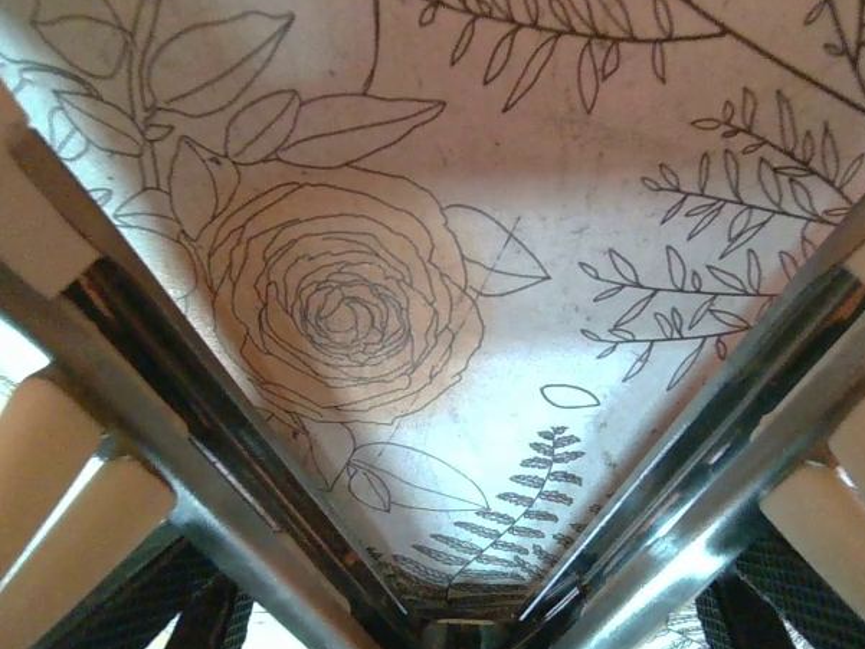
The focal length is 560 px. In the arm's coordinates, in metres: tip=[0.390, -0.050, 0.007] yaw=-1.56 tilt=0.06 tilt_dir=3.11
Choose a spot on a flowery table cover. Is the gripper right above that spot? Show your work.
Flowery table cover: pixel (471, 210)
Where the gripper would land: (474, 500)
Error right in the picture: about 0.000 m
Error up in the picture: about 0.053 m
Picture right, in the arm's axes = (cos(yaw), sin(yaw)) = (cos(-1.56), sin(-1.56)) = (0.011, -1.000)
Picture up, in the arm's axes = (-sin(yaw), cos(yaw)) = (1.000, 0.011)
Move = error right * picture right + error up * picture up = 0.000 * (0.011, -1.000) + 0.053 * (1.000, 0.011) = (0.053, 0.001) m
New position = tip + move = (0.390, -0.050) + (0.053, 0.001) = (0.443, -0.049) m
Length of the move = sqrt(0.053^2 + 0.001^2) = 0.053 m
Lined up (within 0.02 m)? 0.053 >= 0.02, so no
